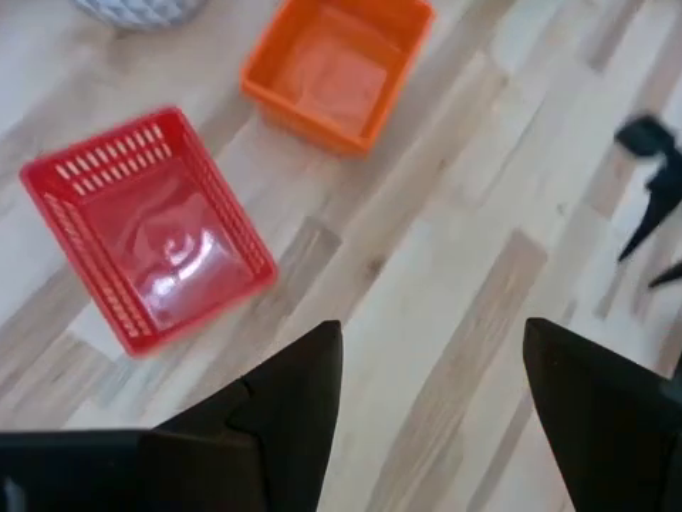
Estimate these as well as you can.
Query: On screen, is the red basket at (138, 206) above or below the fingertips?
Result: In the photo, the red basket at (138, 206) is above the fingertips.
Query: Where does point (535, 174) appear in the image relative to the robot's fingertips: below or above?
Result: Point (535, 174) appears above the robot's fingertips in the image.
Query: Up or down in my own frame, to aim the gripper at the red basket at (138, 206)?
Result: Shift down.
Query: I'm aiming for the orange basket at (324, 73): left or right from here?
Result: That's left.
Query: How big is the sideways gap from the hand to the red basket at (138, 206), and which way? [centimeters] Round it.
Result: I'd say 22 cm to the left.
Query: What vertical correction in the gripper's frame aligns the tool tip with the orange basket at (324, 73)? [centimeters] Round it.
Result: Move the gripper 7 cm up.
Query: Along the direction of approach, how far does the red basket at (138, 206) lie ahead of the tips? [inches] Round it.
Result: 11 in along the approach axis.
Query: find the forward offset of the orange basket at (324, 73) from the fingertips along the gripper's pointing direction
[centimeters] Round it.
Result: Around 38 cm forward.
